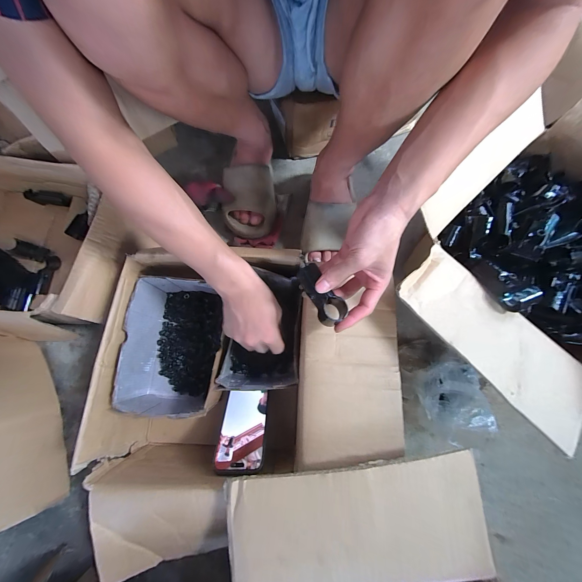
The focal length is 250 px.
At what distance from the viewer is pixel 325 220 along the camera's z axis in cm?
46.8

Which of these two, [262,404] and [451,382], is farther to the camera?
[262,404]

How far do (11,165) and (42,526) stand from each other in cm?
63.8

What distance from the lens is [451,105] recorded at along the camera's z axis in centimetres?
26.1

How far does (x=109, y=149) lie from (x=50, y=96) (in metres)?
0.053

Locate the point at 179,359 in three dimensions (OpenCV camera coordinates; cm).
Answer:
(-20.5, 12.5, 46.3)

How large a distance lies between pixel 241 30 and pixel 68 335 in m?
0.566

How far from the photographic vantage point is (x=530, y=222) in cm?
38.0

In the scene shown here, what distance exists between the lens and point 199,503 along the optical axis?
0.315 meters

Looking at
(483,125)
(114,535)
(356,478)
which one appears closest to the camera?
(483,125)

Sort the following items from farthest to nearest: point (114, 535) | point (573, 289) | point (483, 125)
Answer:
point (573, 289)
point (114, 535)
point (483, 125)

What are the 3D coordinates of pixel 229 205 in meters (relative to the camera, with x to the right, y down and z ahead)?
(-0.125, -0.175, 0.512)

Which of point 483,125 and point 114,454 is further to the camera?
point 114,454

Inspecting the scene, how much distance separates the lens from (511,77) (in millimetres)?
240

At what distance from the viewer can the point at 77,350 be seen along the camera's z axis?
49.7 cm

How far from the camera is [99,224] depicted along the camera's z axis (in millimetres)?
422

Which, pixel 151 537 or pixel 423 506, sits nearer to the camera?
pixel 423 506

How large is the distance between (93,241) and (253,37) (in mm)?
374

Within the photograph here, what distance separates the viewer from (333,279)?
29.9 centimetres

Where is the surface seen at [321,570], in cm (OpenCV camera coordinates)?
(3.4, 30.7, 27.6)

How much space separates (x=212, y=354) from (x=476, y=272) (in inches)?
17.82

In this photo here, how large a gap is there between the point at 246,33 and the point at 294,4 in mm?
119

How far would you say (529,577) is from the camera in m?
0.398
